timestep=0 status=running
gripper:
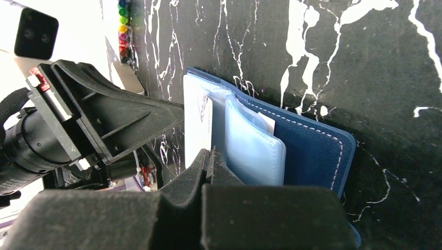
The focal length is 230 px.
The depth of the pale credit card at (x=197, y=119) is 16 centimetres.
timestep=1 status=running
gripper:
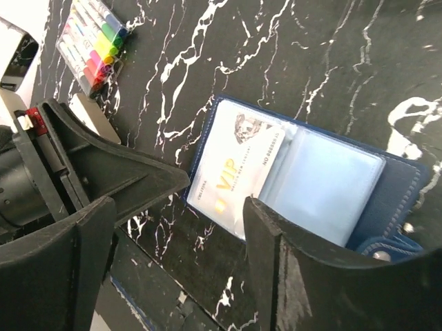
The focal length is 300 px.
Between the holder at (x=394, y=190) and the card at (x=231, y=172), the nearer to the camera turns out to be the holder.
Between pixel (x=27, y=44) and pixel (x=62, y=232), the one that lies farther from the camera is pixel (x=27, y=44).
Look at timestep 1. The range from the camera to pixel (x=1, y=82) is 19 centimetres.
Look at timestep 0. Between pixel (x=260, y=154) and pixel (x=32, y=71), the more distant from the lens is pixel (x=32, y=71).
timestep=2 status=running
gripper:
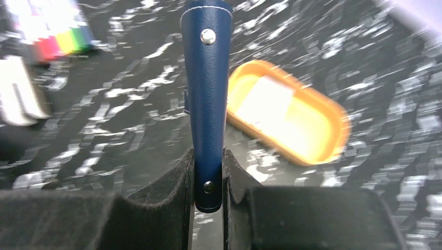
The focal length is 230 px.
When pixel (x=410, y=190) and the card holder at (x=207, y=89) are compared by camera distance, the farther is pixel (x=410, y=190).
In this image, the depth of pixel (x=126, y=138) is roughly 34 centimetres.
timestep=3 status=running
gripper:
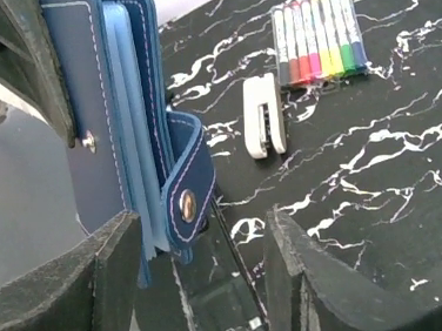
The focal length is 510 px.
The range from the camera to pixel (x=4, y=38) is 21 centimetres.
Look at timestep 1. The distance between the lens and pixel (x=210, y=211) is 25 centimetres.
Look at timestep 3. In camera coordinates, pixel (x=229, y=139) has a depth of 60 centimetres.
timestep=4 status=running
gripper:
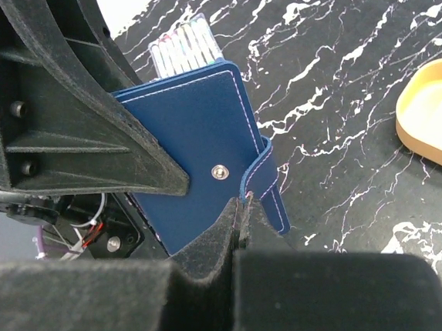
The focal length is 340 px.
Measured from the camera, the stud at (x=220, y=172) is 17 centimetres away.
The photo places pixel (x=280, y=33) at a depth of 48 centimetres.
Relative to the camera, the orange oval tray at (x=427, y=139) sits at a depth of 32 centimetres.
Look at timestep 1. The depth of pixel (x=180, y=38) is 30 centimetres.
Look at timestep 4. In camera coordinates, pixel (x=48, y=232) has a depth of 52 centimetres.
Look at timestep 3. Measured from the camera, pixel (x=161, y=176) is 18 centimetres away.
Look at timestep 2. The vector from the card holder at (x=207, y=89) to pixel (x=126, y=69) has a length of 32 centimetres.
